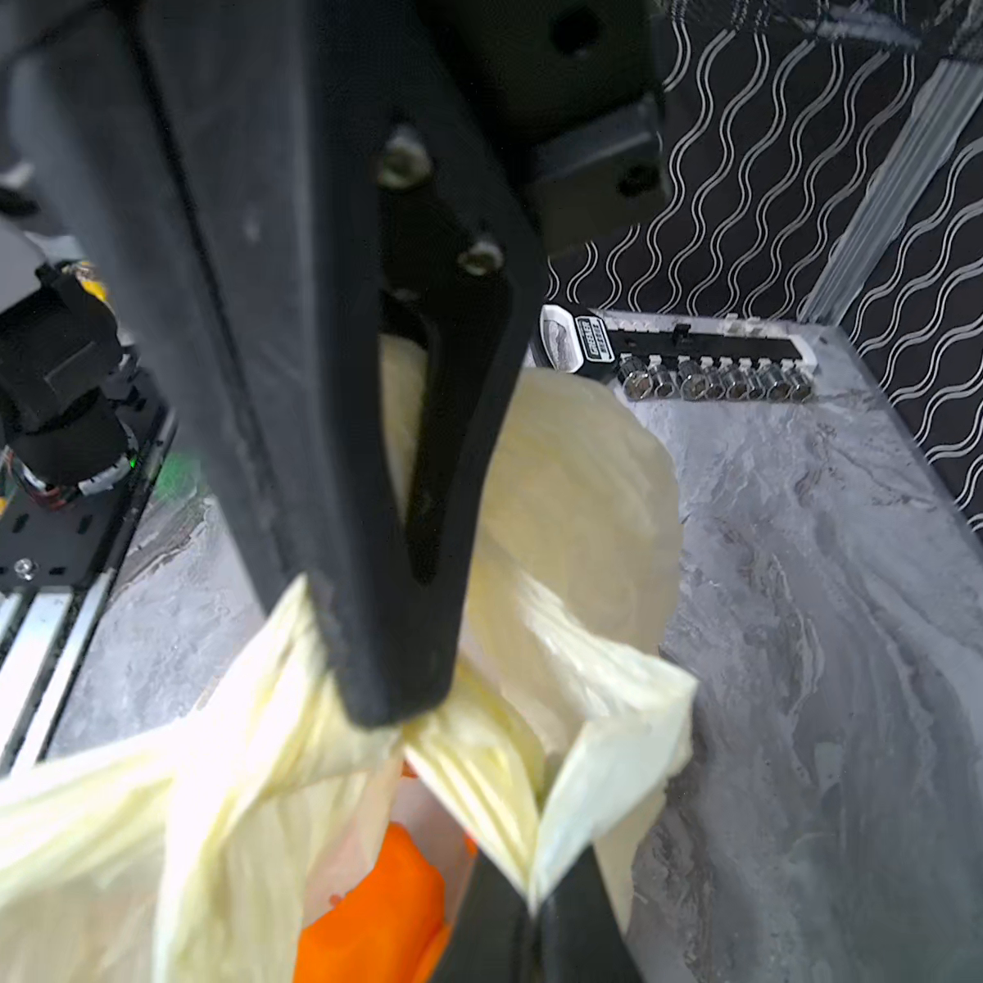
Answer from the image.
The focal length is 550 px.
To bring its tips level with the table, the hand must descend 0.266 meters.
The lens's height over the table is 0.370 meters.
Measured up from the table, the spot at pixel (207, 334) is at 0.327 meters.
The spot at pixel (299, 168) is 0.342 meters above the table.
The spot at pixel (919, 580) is 0.000 meters above the table.
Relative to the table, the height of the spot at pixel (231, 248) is 0.334 meters.
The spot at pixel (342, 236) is 0.337 meters above the table.
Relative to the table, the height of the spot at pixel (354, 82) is 0.347 meters.
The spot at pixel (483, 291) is 0.316 meters above the table.
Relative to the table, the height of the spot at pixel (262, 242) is 0.336 meters.
